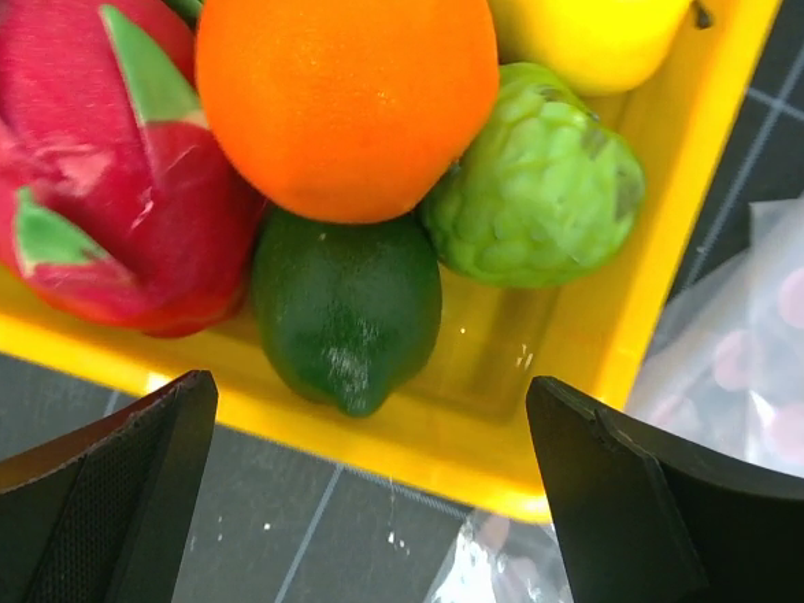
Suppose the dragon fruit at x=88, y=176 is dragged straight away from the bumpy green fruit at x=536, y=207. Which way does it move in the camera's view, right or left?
Left
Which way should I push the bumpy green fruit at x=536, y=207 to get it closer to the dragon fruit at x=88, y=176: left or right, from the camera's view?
Left
